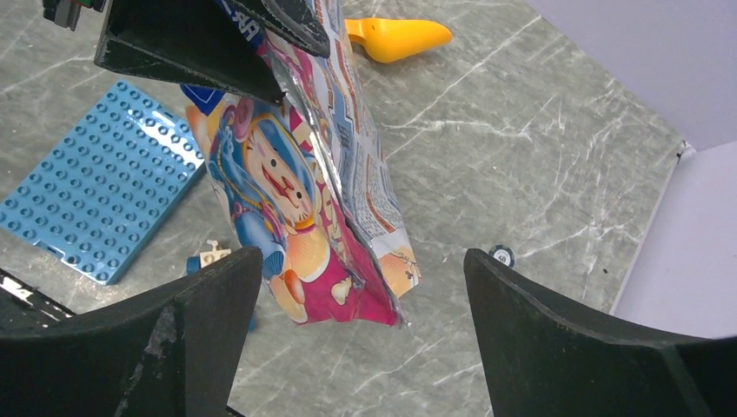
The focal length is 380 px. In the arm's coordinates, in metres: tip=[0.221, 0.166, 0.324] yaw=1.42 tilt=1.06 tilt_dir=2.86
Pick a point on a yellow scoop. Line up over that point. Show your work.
Yellow scoop: pixel (392, 39)
Going straight down, the gripper lands at: (335, 260)
Offset right in the image ≈ 0.088 m
Offset up in the image ≈ 0.281 m
Image right, in the arm's axes = (cos(yaw), sin(yaw)) = (cos(1.42), sin(1.42)) = (0.150, 0.989)
Image up, in the arm's axes = (-sin(yaw), cos(yaw)) = (-0.989, 0.150)
Move = offset right × image right + offset up × image up = 0.088 × (0.150, 0.989) + 0.281 × (-0.989, 0.150) = (-0.265, 0.129) m
Goal = tip + move = (0.221, 0.166) + (-0.265, 0.129) = (-0.044, 0.295) m
Length of the move = √((-0.265)² + 0.129²) = 0.295 m
Lined up before the move (within 0.02 m)? 0.295 ≥ 0.02, so no
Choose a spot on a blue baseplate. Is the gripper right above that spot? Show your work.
Blue baseplate: pixel (88, 208)
Going straight down, the gripper lands at: (335, 260)
Offset right in the image ≈ -0.237 m
Offset up in the image ≈ 0.058 m
Image right, in the arm's axes = (cos(yaw), sin(yaw)) = (cos(1.42), sin(1.42)) = (0.150, 0.989)
Image up, in the arm's axes = (-sin(yaw), cos(yaw)) = (-0.989, 0.150)
Move = offset right × image right + offset up × image up = -0.237 × (0.150, 0.989) + 0.058 × (-0.989, 0.150) = (-0.093, -0.226) m
Goal = tip + move = (0.221, 0.166) + (-0.093, -0.226) = (0.128, -0.060) m
Length of the move = √((-0.093)² + (-0.226)²) = 0.244 m
Lined up (within 0.02 m)? 0.244 ≥ 0.02, so no
